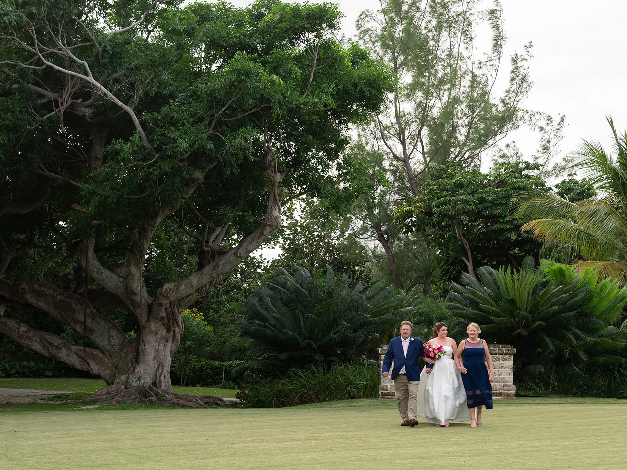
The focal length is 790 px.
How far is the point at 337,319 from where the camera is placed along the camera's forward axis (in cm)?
1965

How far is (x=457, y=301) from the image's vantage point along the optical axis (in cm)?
1996

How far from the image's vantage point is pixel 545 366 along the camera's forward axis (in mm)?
18340

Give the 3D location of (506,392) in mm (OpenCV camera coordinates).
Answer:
(4241, 3455, 17172)

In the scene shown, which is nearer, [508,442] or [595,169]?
[508,442]

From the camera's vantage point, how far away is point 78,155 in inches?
795

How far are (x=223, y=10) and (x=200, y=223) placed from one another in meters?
6.66

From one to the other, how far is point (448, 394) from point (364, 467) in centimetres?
463

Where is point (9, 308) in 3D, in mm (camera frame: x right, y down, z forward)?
(-13116, 3169, 34271)

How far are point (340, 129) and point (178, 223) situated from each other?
5.42m

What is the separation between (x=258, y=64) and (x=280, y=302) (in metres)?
6.39

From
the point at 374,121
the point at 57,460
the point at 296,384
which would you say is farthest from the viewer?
the point at 374,121

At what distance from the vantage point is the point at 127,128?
62.7ft

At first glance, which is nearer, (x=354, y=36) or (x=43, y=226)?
(x=43, y=226)

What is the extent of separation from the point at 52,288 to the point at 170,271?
6632mm

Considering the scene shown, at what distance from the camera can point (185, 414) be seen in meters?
15.7

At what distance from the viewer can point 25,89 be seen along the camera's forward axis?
1697 centimetres

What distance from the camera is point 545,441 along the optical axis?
880 cm

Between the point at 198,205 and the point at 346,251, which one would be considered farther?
the point at 346,251

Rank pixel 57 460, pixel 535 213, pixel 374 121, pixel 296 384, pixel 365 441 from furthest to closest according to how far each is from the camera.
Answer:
1. pixel 374 121
2. pixel 535 213
3. pixel 296 384
4. pixel 365 441
5. pixel 57 460

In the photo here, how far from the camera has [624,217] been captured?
21446 millimetres

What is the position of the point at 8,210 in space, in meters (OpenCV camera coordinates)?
(-7.52, -0.60, 19.67)

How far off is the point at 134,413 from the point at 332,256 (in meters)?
24.4
